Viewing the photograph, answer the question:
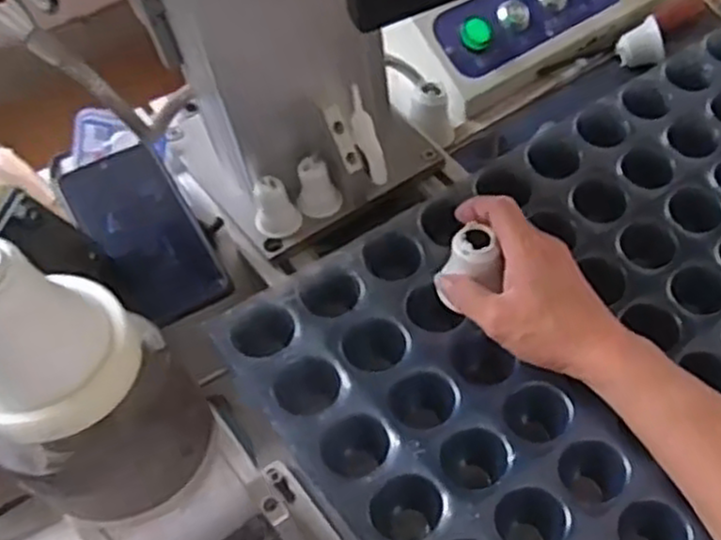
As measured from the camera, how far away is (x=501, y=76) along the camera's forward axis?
2.470 ft

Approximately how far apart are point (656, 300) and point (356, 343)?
219mm

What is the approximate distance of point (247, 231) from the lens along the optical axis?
0.607 meters

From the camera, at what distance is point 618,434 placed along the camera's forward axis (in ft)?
1.488

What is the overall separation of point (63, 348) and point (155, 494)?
0.081 meters

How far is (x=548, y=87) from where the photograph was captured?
2.499 feet

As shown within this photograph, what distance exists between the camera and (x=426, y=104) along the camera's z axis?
2.295 feet

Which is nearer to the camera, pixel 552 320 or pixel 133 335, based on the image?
pixel 133 335

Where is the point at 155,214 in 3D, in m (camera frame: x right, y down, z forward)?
(-0.143, -0.036, 0.592)

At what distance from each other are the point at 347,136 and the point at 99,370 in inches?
12.87

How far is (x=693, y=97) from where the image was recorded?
0.633 metres

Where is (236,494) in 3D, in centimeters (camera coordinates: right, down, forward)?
(-6.0, 11.2, 37.2)

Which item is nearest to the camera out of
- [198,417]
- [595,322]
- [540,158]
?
[198,417]

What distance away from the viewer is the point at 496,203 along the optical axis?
0.502 metres

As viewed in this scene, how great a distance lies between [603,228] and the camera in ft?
1.850

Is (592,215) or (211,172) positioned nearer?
(592,215)

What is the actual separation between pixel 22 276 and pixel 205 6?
0.876 feet

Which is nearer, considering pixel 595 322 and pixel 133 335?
pixel 133 335

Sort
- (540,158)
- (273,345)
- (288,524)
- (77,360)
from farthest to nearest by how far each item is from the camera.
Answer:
(540,158), (273,345), (288,524), (77,360)

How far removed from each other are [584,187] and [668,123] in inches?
4.36

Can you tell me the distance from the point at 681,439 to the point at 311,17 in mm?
363

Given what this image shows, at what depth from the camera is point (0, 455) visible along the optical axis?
0.993 ft

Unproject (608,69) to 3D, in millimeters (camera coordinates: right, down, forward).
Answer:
(257, -205, 770)
